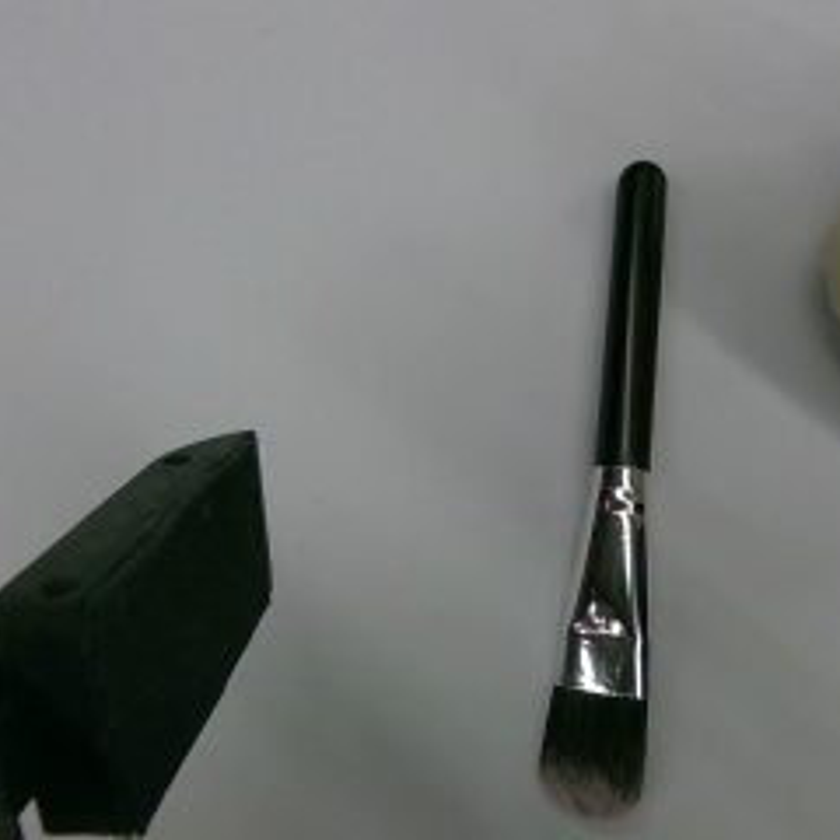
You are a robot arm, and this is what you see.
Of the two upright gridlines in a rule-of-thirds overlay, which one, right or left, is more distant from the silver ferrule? left
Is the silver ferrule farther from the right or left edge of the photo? left
